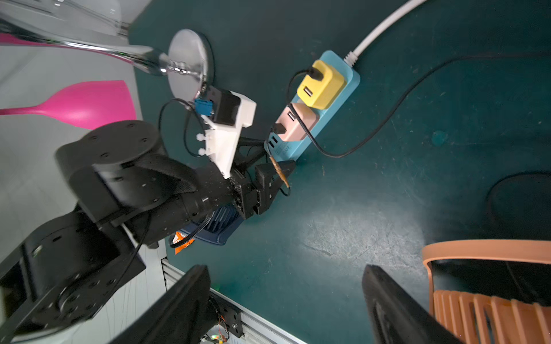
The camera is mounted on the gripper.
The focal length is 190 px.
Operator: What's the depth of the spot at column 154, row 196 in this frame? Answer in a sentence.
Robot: Its depth is about 17.6 cm.
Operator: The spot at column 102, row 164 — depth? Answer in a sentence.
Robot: It's about 14.3 cm away.
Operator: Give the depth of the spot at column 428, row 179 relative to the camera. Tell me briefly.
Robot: Roughly 21.6 cm.
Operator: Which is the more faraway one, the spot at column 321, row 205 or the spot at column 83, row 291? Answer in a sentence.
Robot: The spot at column 321, row 205, it's more distant.
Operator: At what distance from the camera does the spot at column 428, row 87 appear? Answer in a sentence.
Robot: Its depth is about 20.6 cm.
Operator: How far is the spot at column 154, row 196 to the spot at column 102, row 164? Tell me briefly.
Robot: ~4.6 cm
